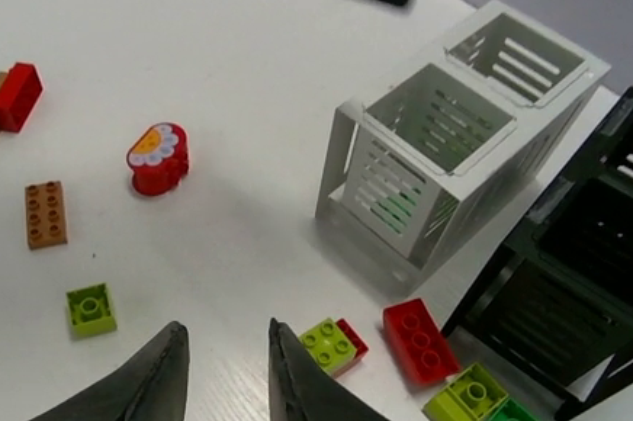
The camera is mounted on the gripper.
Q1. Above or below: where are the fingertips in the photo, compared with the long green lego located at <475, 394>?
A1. above

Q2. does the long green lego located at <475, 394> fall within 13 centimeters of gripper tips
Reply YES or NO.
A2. NO

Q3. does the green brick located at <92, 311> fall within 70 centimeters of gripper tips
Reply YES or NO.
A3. YES

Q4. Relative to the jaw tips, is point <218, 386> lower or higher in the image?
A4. lower

